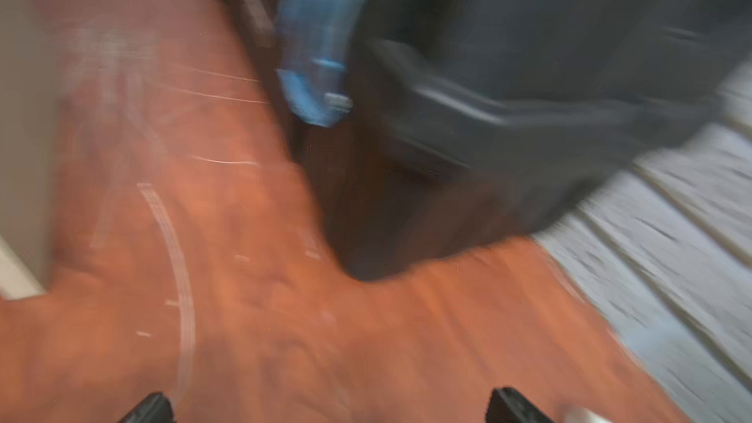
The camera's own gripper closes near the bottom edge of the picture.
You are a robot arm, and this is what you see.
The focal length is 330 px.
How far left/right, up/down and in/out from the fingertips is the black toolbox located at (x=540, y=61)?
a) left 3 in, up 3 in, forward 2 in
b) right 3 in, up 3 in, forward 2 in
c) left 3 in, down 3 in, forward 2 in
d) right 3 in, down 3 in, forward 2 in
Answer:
b
